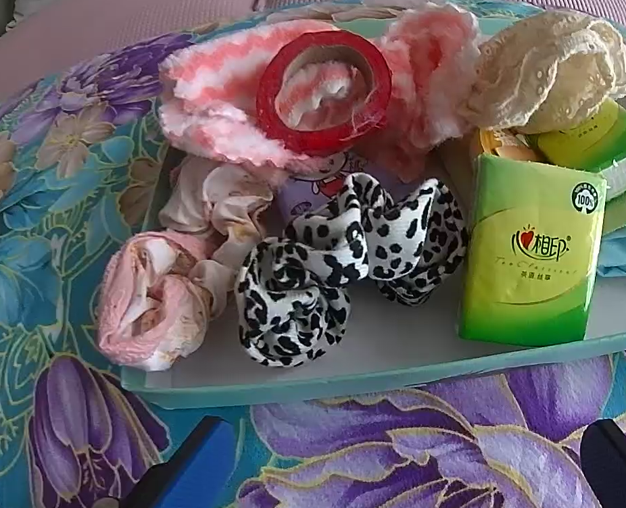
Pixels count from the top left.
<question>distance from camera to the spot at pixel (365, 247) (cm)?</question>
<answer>Roughly 11.9 cm from the viewpoint.</answer>
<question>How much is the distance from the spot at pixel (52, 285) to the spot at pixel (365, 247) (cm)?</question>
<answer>I'd say 19.0 cm.</answer>
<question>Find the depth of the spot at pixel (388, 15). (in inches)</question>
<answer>It's 12.2 in away.</answer>
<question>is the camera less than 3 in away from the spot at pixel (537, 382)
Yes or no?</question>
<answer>No.</answer>
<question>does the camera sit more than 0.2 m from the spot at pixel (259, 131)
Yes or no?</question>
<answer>No.</answer>
